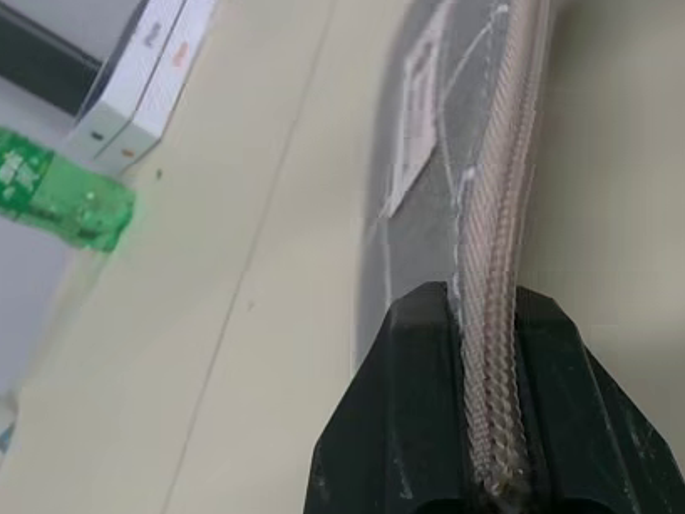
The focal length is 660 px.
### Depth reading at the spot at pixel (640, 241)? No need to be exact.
137 mm.

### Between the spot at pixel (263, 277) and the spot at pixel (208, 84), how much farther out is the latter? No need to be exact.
226 mm.

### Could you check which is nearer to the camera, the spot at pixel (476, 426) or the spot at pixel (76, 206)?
The spot at pixel (476, 426).

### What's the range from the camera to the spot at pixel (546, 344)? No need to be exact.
70 mm.

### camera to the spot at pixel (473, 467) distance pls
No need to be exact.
63 mm.

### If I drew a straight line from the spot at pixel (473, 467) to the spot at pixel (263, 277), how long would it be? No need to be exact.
242 mm.

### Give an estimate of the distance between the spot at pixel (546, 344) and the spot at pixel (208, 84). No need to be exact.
494 mm.

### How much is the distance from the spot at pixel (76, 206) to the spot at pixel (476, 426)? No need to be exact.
491 mm.

